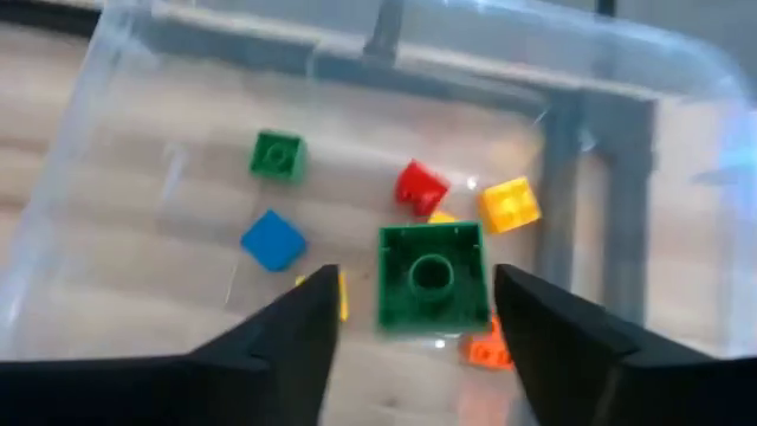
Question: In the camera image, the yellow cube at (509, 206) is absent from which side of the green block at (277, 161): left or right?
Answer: Left.

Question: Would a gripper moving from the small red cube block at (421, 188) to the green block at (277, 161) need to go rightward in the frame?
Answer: No.

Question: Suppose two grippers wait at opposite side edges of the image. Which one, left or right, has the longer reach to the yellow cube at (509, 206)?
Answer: Left.

